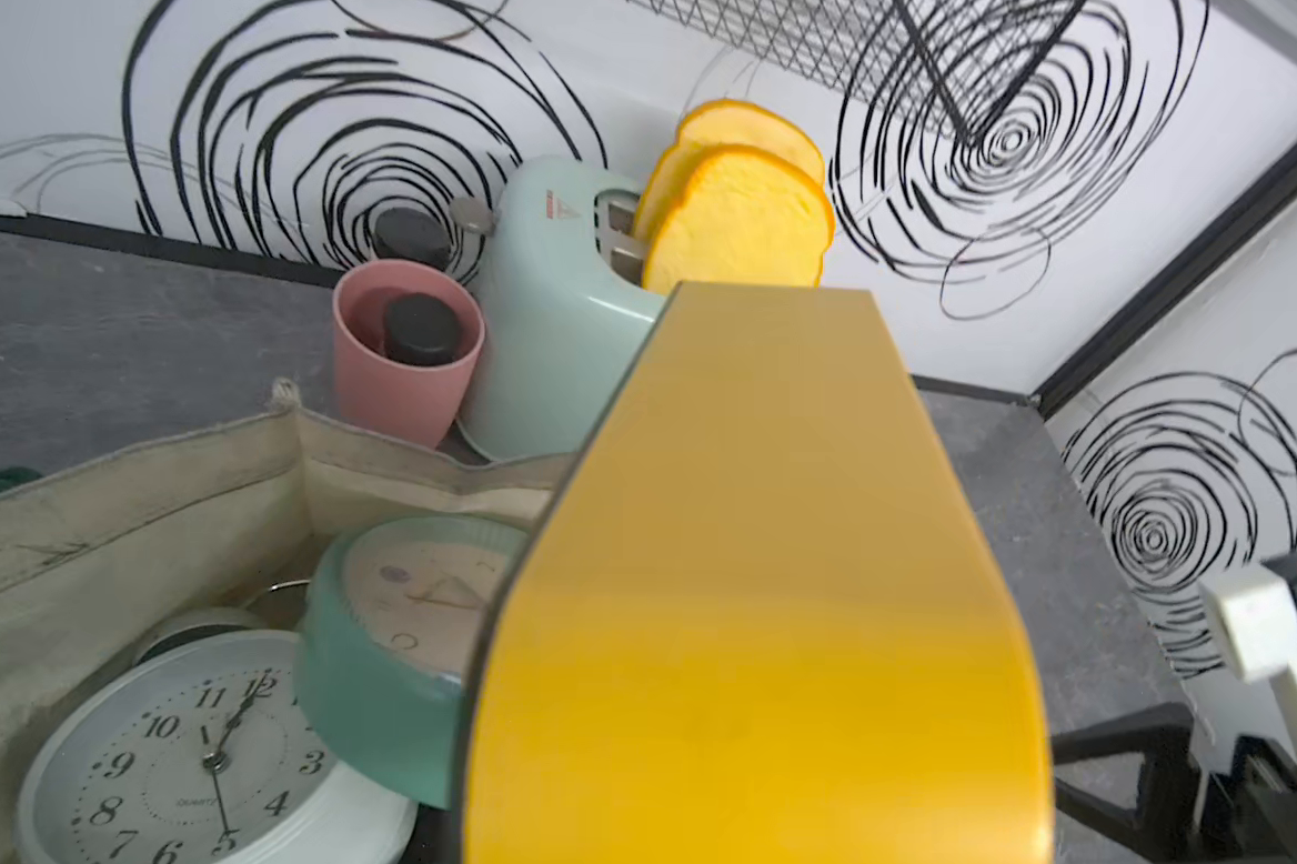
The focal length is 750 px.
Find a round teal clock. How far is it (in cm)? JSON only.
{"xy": [410, 581], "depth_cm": 25.5}
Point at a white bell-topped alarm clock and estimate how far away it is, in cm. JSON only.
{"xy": [202, 840], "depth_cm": 23.9}
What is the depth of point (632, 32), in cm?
50.5
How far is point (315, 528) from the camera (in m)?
0.278
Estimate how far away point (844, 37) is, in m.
0.542
